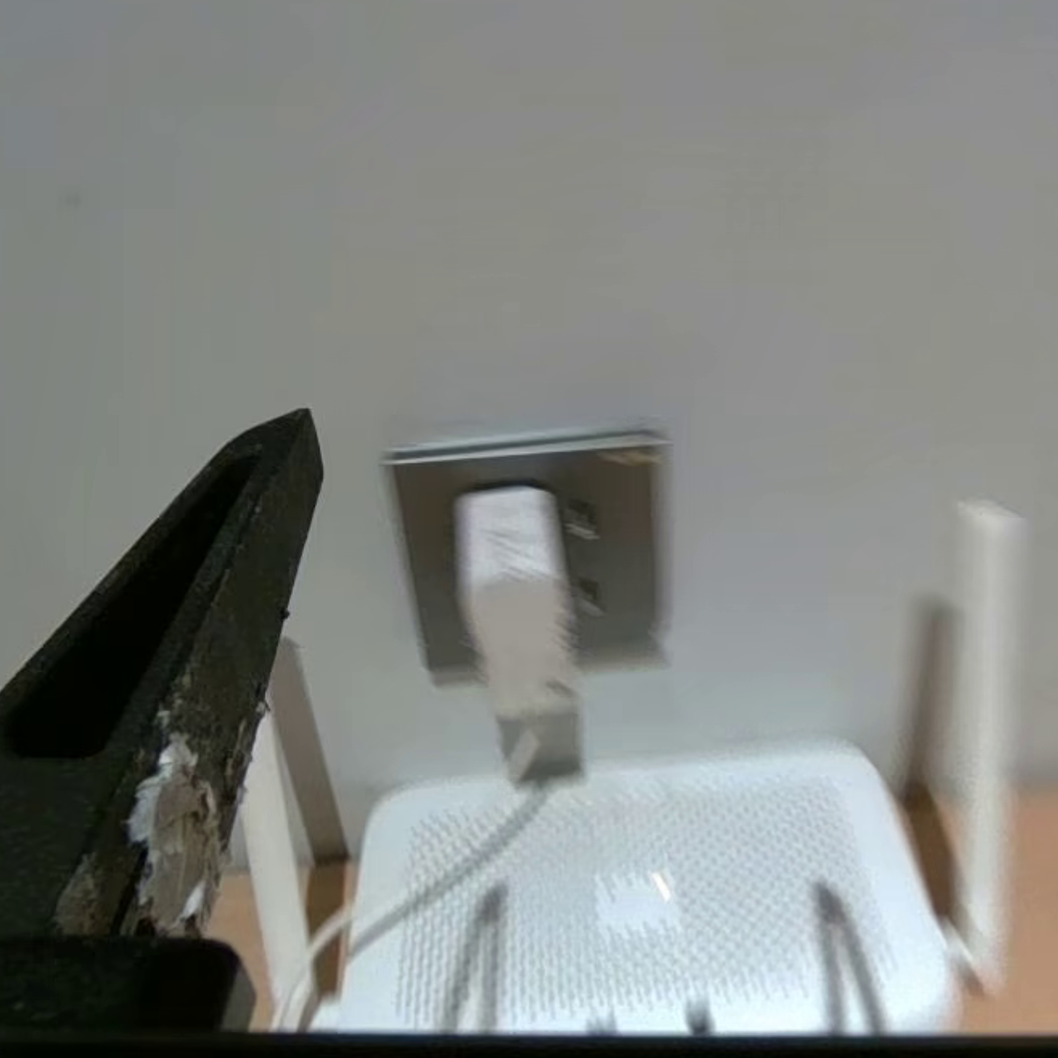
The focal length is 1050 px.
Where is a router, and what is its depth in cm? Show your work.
Location: (637, 880)
Endpoints: (361, 904), (923, 884)
Size in pixels = √((923 − 361)² + (904 − 884)²) = 562 px
True size ≈ 22.1 cm
Depth = focal length × true size / size in pixels = 1050 × 22.1 / 562 = 41.3 cm
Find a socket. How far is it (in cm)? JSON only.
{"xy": [624, 542], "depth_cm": 38.4}
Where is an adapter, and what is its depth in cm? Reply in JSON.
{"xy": [513, 590], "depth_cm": 34.0}
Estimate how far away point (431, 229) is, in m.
0.33
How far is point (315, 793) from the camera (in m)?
0.43
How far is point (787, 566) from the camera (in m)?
0.41
